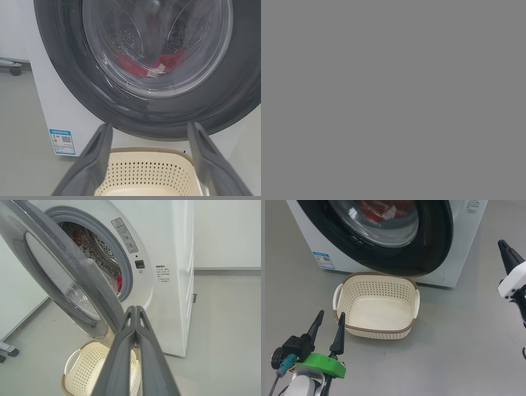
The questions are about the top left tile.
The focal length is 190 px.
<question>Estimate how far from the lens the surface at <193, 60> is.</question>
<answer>0.440 meters</answer>
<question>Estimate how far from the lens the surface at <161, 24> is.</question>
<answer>0.449 meters</answer>
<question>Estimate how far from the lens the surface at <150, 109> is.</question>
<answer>0.445 meters</answer>
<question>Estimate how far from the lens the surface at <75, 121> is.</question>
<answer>0.539 meters</answer>
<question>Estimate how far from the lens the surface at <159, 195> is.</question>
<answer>0.524 meters</answer>
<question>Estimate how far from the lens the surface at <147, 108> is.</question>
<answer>0.445 meters</answer>
